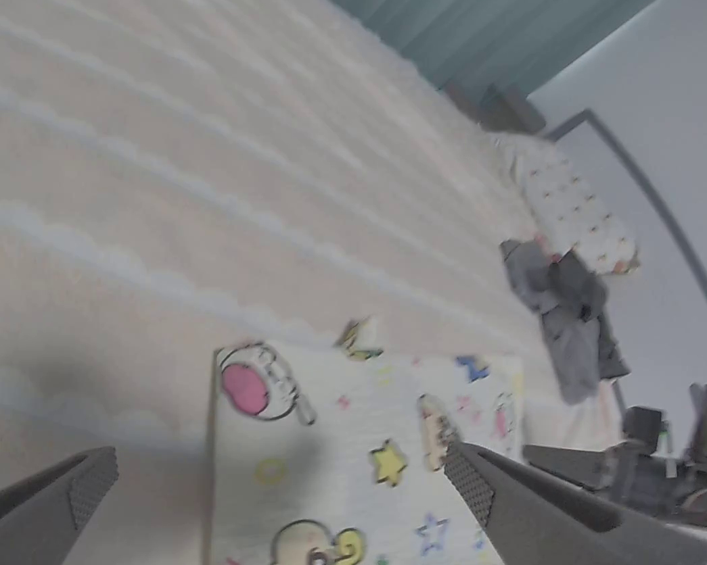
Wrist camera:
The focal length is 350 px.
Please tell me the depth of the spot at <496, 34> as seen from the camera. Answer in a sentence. That's 138.2 centimeters.
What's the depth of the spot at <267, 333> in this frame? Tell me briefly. Depth: 20.0 centimeters.
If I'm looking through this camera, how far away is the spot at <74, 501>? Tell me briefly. 6.0 centimeters or so.
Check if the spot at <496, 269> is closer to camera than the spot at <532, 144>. yes
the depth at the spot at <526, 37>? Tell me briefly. Around 141.2 centimeters.
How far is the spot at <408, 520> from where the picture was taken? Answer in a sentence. Its depth is about 15.3 centimeters.
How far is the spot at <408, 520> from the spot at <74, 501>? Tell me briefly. 14.6 centimeters or so.
